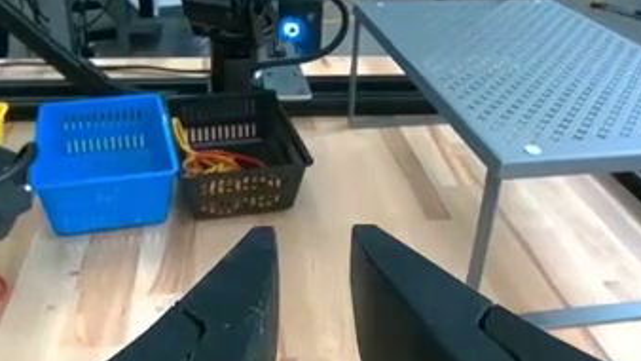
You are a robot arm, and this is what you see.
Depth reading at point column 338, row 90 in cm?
73.4 cm.
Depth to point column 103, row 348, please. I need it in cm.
40.1 cm.
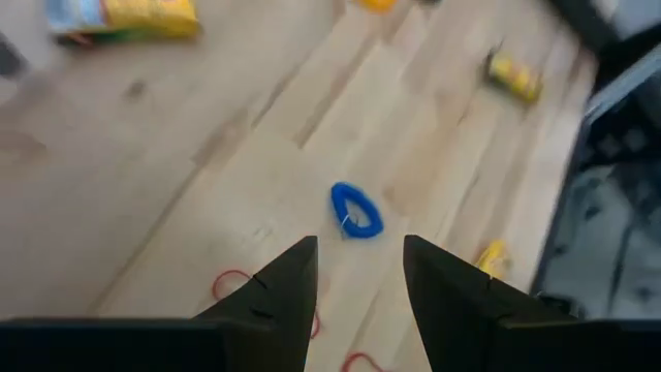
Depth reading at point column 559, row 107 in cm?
47.6 cm.
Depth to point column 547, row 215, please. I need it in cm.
43.3 cm.
